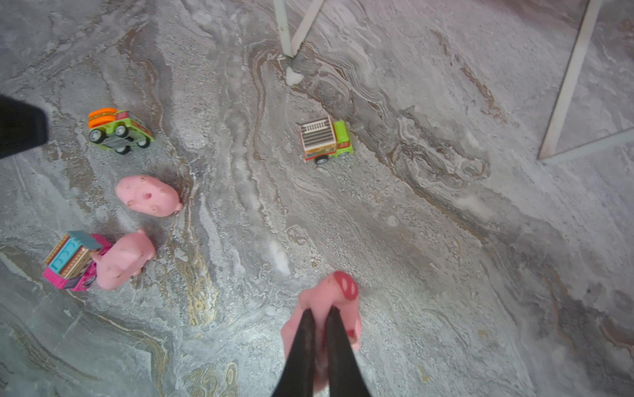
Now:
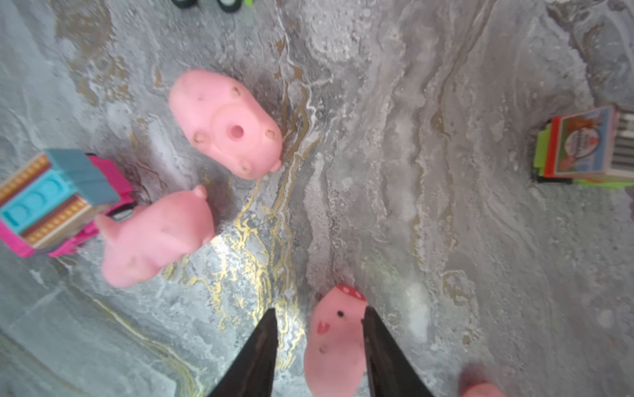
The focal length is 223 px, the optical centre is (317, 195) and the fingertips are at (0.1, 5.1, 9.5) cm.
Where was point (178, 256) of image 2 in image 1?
[133, 264]
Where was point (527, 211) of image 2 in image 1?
[320, 180]
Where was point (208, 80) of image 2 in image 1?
[130, 179]
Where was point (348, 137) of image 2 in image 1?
[214, 180]
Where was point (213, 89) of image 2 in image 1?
[132, 181]
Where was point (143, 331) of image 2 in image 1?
[127, 326]
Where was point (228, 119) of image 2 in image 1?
[142, 191]
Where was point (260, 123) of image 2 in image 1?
[157, 187]
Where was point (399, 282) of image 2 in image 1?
[263, 244]
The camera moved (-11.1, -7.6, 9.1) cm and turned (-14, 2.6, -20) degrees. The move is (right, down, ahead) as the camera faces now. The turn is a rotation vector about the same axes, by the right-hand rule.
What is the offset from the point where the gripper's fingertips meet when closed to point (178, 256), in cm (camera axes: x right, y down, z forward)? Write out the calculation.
Same point in image 1: (133, 264)
Lens distortion: small
With the camera's turn undone = (133, 264) rotated by (14, -2.6, 20) degrees = (114, 140)
Disparity in y = 140 - 256 = -116 px
Pixels from centre = 140 - 195 = -55 px
Depth = (focal length * move down - pixels from centre * move ahead) / disparity = (223 * (-7.6) - (-55) * 9.1) / (-116) = (-1694.8 - (-500.5)) / (-116) = -1194.3 / (-116) = 10.3 cm
Right of the camera = (x - centre x) * depth / focal length = (178 - 317) * 10.3 / 223 = -6.4 cm
Down from the camera = (y - centre y) * depth / focal length = (256 - 195) * 10.3 / 223 = 2.8 cm
From the fingertips = (right, down, depth) - fingertips = (-6.4, 2.8, 10.3) - (0.1, 5.1, 9.5) = (-6.5, -2.3, 0.8) cm
Would closing now pinch that exact spot? no
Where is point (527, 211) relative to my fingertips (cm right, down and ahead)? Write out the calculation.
Same point in image 1: (320, 180)
Lens distortion: small
With the camera's turn undone = (320, 180) rotated by (14, -2.6, 20) degrees = (325, 125)
Disparity in x = 325 - 527 = -202 px
Pixels from centre = 325 - 317 = 8 px
Depth = (focal length * move right - pixels from centre * move ahead) / disparity = (223 * (-11.1) - 8 * 9.1) / (-202) = (-2475.3 - 72.8) / (-202) = -2548.1 / (-202) = 12.6 cm
Right of the camera = (x - centre x) * depth / focal length = (527 - 317) * 12.6 / 223 = 11.9 cm
Down from the camera = (y - centre y) * depth / focal length = (211 - 195) * 12.6 / 223 = 0.9 cm
From the fingertips = (right, down, depth) - fingertips = (11.9, 0.9, 12.6) - (0.1, 5.1, 9.5) = (11.8, -4.2, 3.1) cm
Would closing now pinch that exact spot? no
